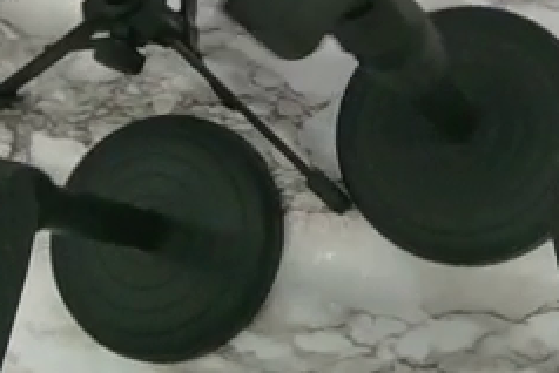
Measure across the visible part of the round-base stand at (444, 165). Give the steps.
True size: about 10.6 cm
Edge pixels: (399, 244), (529, 21)
Apparent size = sqrt((529 - 399)^2 + (244 - 21)^2) = 258 px
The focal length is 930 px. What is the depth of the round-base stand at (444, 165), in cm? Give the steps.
Depth = focal length * true size / apparent size = 930 * 10.6 / 258 = 38.2 cm
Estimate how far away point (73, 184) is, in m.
0.425
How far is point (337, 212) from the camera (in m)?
0.395
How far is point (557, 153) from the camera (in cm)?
36.3
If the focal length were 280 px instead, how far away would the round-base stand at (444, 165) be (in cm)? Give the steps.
Depth = focal length * true size / apparent size = 280 * 10.6 / 258 = 11.5 cm
